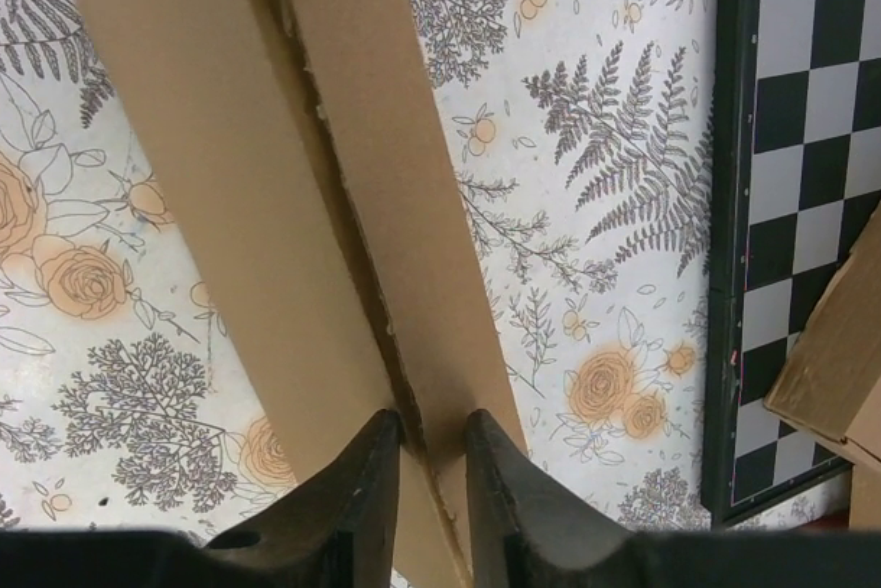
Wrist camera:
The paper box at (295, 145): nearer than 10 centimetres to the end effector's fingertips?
yes
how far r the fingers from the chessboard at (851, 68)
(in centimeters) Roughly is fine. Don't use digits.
thirty-two centimetres
